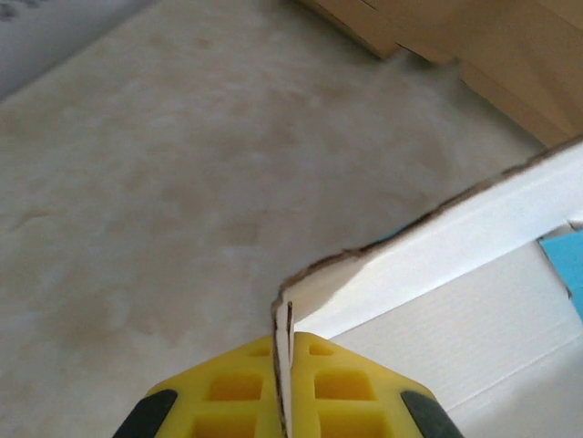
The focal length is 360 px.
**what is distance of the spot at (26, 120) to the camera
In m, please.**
0.309 m

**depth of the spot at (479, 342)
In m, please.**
0.230 m

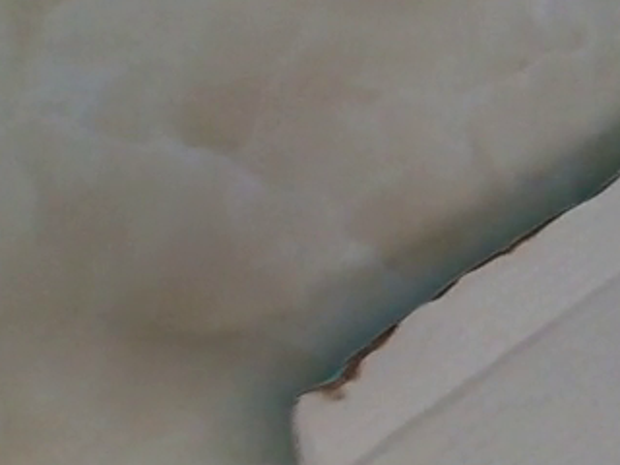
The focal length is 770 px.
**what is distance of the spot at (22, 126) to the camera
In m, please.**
0.102 m

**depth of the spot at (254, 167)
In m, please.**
0.121 m

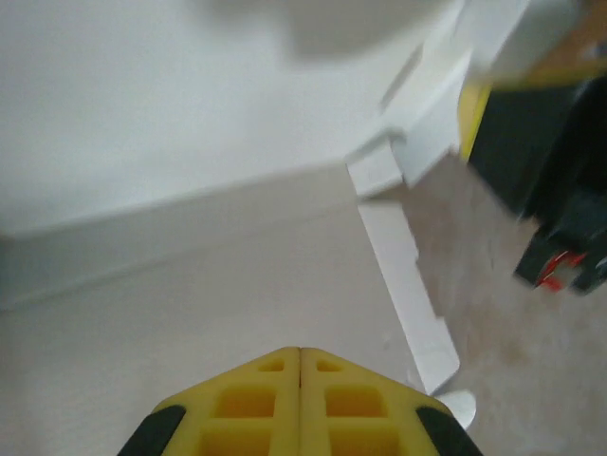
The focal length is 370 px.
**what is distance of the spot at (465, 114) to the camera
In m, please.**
0.171 m

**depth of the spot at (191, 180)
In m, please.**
0.184 m

